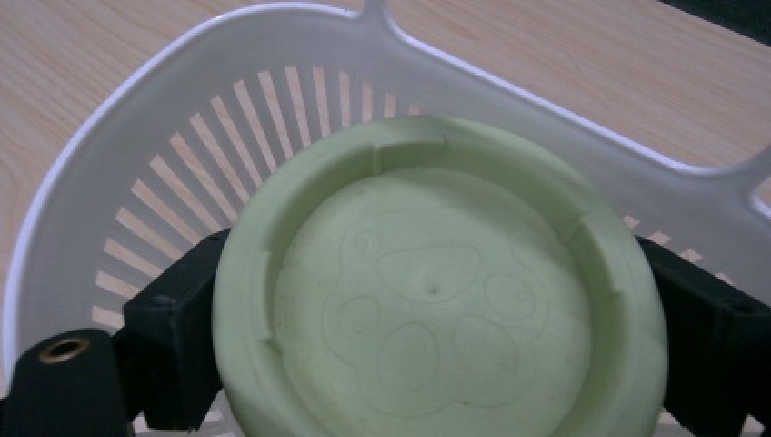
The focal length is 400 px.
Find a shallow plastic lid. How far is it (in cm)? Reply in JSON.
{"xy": [437, 306], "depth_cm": 7.5}
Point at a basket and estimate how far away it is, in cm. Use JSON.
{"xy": [282, 73], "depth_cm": 11.9}
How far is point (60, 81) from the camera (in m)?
0.221
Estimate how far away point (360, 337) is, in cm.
7.2
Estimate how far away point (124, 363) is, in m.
0.062
